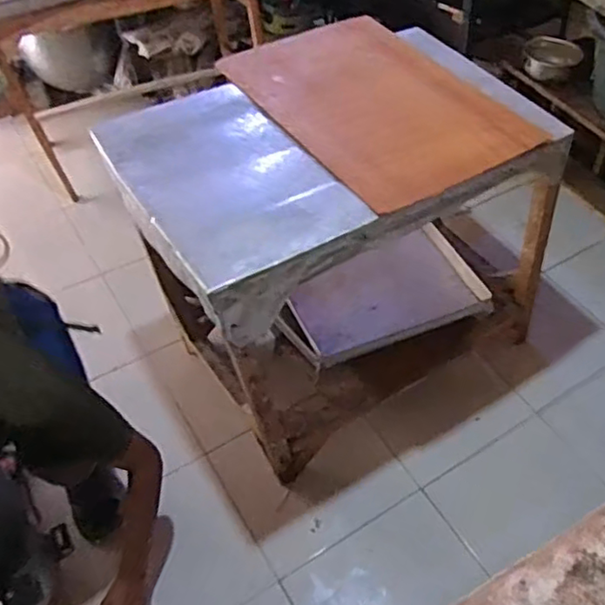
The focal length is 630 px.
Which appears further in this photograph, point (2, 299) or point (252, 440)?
point (252, 440)

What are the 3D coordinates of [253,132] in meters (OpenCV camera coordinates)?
(-0.087, -0.357, 1.419)

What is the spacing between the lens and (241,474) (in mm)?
1623

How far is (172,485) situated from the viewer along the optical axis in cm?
164.8

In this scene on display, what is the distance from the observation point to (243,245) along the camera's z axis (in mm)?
1157

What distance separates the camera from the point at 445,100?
138.5cm

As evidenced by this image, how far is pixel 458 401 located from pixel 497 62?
47.98 inches

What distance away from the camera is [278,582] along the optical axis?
1.468 metres

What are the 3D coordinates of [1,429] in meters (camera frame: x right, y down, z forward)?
(-0.519, 0.234, 1.249)

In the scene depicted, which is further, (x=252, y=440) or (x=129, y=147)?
(x=252, y=440)

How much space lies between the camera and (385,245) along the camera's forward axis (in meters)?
1.764

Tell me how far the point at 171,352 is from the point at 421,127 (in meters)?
0.963

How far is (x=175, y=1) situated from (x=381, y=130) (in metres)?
1.599

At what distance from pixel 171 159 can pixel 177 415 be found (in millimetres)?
704

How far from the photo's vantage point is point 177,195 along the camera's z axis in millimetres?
1287

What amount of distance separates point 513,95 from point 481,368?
0.731 metres

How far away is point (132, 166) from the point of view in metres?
1.355

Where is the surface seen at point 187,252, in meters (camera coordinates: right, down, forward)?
(-0.181, -0.081, 1.139)

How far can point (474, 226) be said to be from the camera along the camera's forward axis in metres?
2.297

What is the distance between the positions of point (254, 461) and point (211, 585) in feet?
0.989
